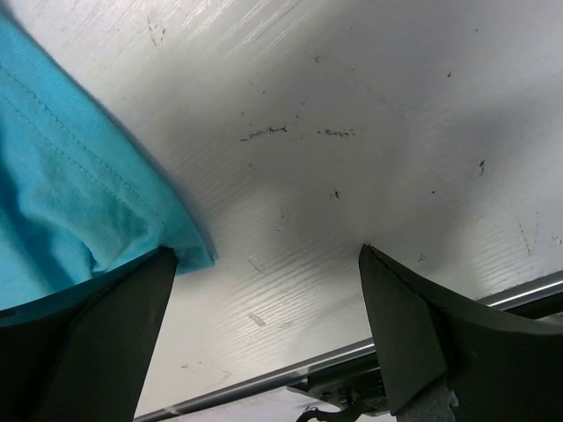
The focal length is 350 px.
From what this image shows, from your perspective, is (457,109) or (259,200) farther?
(259,200)

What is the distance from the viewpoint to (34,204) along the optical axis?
0.394ft

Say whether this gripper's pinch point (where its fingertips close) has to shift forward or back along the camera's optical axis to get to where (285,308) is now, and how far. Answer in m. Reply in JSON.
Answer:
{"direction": "forward", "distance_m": 0.028}

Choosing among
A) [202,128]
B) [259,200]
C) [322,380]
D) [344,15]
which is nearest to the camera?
[344,15]

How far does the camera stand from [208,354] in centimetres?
21.4

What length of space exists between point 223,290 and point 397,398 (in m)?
0.091

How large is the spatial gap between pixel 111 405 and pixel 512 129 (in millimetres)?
145

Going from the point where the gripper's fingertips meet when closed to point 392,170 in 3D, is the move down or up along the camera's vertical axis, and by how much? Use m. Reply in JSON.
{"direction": "up", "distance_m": 0.032}

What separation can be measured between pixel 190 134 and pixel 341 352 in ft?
0.545

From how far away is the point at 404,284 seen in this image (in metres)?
0.100

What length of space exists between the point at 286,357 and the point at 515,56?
0.630 ft

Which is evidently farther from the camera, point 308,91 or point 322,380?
point 322,380

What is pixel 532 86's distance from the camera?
9.8 centimetres

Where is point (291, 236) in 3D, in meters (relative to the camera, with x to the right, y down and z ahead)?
(0.004, 0.008, 0.141)

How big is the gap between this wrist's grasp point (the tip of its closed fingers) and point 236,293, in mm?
32

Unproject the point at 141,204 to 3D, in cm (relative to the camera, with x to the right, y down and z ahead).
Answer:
(-5.2, -0.4, 12.7)

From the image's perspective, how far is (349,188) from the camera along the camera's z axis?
0.405 feet

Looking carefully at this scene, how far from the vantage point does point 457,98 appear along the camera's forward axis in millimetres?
100

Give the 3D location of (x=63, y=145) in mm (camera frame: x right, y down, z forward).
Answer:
(-69, -22, 108)

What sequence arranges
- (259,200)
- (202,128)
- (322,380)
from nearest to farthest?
(202,128)
(259,200)
(322,380)

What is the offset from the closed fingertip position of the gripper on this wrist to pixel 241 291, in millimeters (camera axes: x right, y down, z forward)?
(-13, 20, 17)

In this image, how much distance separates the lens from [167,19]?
0.282 ft

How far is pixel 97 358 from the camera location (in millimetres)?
87

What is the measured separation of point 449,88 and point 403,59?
0.057 feet

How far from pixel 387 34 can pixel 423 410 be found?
97 millimetres

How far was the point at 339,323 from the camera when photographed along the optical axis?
0.621ft
